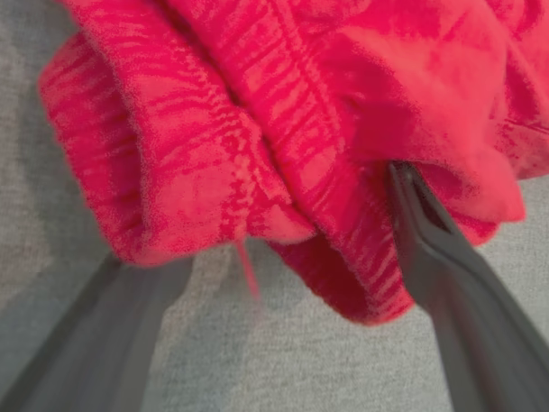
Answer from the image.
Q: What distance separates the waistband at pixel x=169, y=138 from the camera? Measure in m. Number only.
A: 0.070
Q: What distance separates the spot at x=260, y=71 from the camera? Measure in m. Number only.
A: 0.079
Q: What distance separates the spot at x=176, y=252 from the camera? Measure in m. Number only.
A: 0.074
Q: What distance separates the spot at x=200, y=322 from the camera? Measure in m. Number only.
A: 0.111
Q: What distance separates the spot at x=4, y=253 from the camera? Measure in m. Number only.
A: 0.084
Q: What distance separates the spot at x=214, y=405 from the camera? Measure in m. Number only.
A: 0.117
